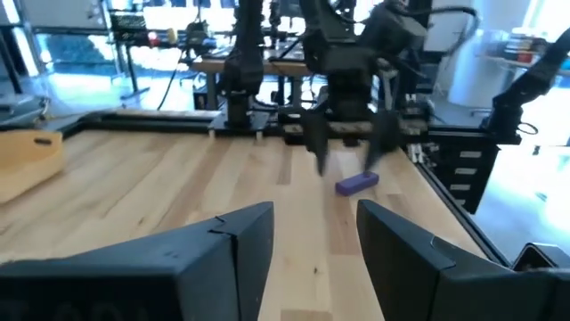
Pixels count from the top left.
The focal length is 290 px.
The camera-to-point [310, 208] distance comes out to 417 mm.
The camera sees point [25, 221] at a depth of 366 mm.
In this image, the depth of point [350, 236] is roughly 364 mm.
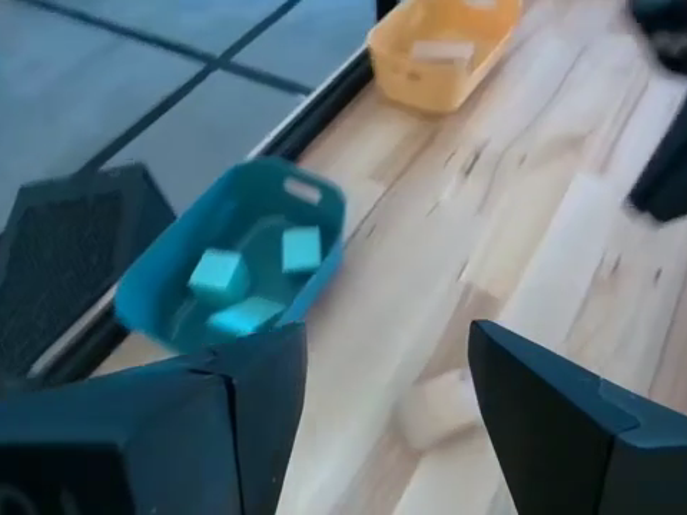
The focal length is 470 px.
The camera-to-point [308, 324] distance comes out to 337 mm.
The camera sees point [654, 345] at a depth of 299 mm.
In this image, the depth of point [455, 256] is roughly 356 mm.
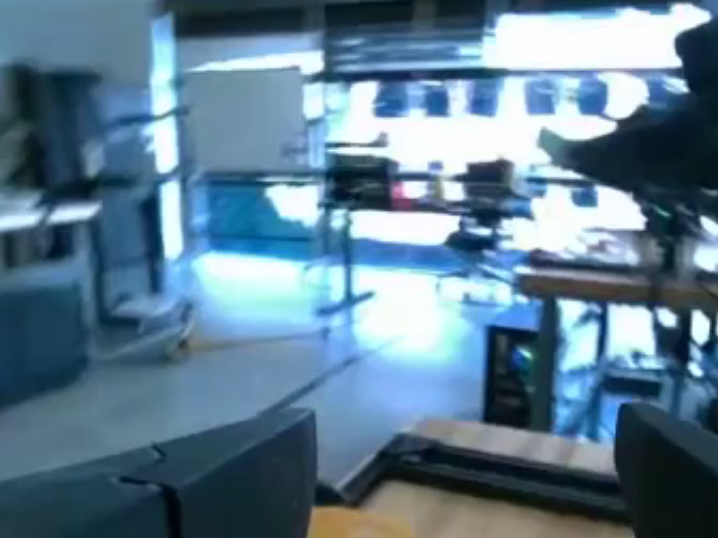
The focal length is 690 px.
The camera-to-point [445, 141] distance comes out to 4524 mm.
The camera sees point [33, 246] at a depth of 3600 mm.
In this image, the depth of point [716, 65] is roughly 438 mm.
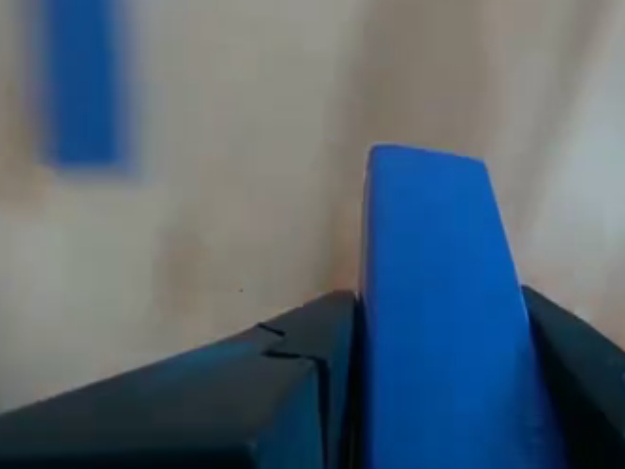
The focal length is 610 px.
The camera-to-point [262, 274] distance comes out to 240 mm.
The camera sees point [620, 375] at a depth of 70 mm.
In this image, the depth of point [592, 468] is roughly 67 mm.
